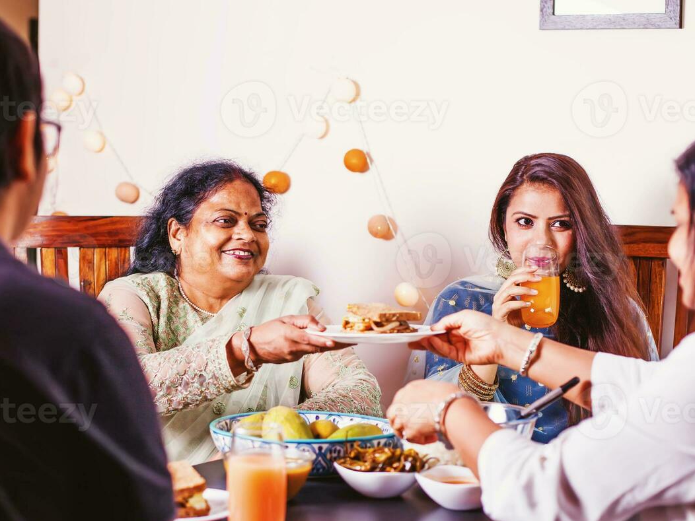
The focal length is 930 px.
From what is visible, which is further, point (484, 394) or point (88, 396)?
point (484, 394)

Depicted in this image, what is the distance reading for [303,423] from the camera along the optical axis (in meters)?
1.69

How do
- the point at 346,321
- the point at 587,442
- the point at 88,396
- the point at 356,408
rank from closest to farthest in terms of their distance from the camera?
the point at 88,396
the point at 587,442
the point at 346,321
the point at 356,408

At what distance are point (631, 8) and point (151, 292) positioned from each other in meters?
1.53

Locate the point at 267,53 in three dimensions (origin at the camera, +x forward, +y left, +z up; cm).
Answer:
(306, 26, 68)

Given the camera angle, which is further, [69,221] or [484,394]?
[69,221]

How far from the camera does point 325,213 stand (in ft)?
9.95

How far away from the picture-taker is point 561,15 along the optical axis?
8.73 ft

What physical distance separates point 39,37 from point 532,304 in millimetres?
2127

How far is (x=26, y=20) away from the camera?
17.4ft

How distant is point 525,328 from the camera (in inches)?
97.8

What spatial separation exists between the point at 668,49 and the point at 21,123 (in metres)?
2.09

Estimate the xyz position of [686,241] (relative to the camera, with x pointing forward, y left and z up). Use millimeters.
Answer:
(1254, -446, 25)

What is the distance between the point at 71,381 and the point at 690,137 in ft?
6.96

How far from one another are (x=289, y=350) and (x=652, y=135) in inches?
48.9

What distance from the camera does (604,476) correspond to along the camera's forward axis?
1153 millimetres

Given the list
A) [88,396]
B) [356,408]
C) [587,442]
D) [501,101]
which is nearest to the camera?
[88,396]

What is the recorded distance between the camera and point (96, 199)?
333 centimetres

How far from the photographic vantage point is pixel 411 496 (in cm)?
157

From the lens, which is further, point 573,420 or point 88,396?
point 573,420

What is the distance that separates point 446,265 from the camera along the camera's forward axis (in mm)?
2884

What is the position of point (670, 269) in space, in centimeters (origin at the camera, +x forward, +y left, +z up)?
(262, -89, -2)

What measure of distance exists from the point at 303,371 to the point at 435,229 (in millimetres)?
629
